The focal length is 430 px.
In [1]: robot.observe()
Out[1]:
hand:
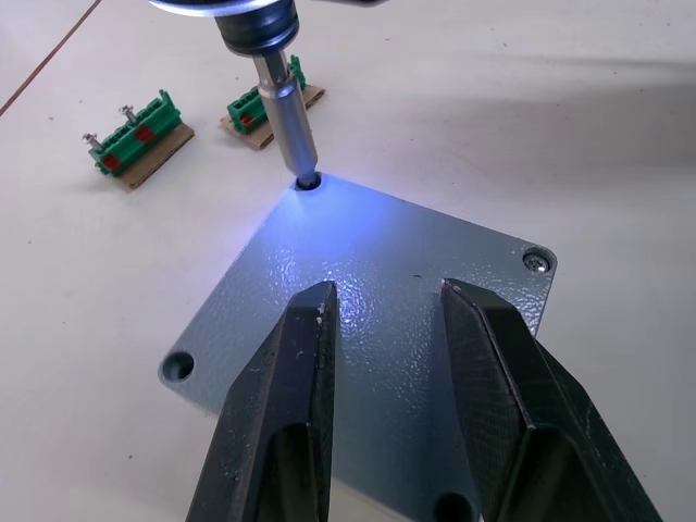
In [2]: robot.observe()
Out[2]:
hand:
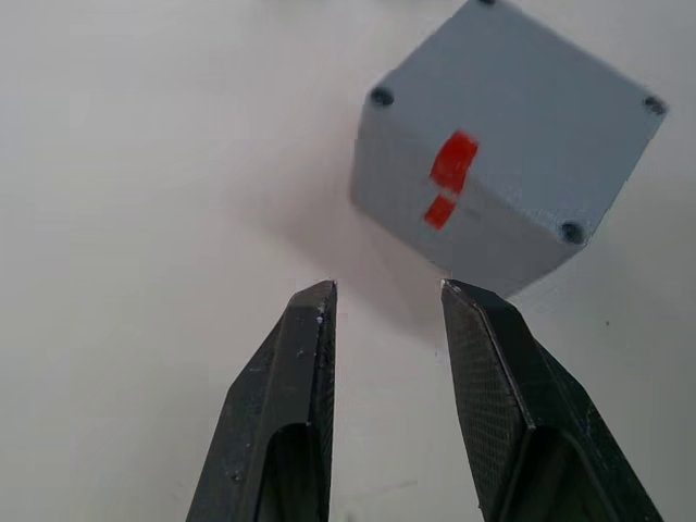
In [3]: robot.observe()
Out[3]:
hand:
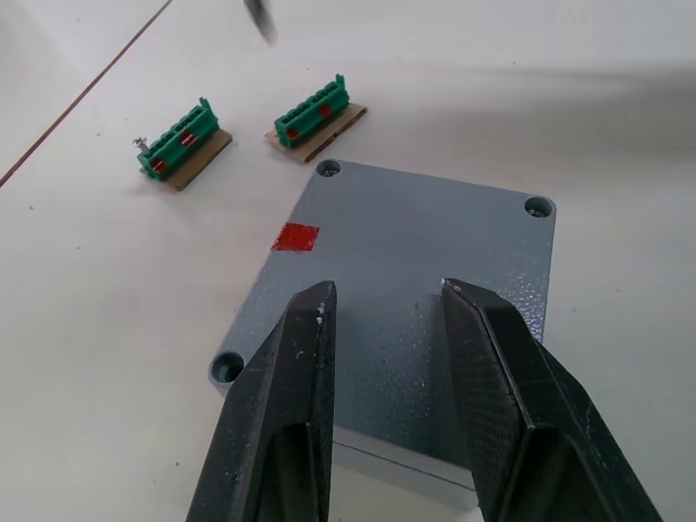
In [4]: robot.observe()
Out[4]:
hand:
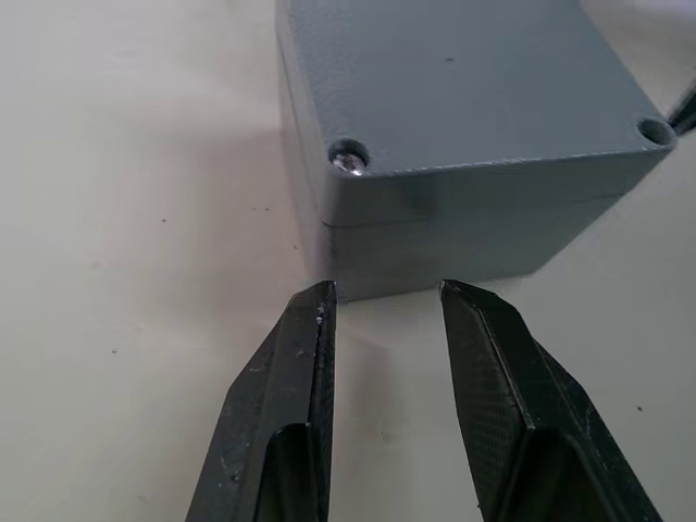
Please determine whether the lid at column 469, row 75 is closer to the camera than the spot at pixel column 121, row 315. Yes
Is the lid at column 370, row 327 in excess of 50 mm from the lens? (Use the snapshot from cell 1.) Yes
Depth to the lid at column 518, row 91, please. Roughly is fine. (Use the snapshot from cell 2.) Depth: 138 mm.
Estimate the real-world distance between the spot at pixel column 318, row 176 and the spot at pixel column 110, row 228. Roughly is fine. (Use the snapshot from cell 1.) Roughly 127 mm in a straight line.
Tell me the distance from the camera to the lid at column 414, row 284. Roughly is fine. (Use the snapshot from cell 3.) Roughly 107 mm.
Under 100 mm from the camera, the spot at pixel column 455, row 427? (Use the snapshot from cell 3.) Yes
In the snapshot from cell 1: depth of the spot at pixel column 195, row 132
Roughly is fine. Roughly 227 mm from the viewpoint.
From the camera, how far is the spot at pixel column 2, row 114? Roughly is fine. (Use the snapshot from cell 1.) Its depth is about 248 mm.
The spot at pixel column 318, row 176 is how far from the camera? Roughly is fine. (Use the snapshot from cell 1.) 126 mm, roughly.
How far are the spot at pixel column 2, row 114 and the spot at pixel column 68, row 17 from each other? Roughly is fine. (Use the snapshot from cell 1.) Best guess: 99 mm.
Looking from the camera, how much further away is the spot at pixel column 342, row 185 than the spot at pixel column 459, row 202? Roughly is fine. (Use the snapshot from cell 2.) That's about 49 mm.
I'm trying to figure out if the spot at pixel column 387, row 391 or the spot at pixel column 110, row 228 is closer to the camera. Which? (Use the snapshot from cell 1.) The spot at pixel column 387, row 391 is in front.
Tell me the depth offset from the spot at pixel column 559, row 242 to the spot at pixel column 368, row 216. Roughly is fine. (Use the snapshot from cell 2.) Around 59 mm deeper.
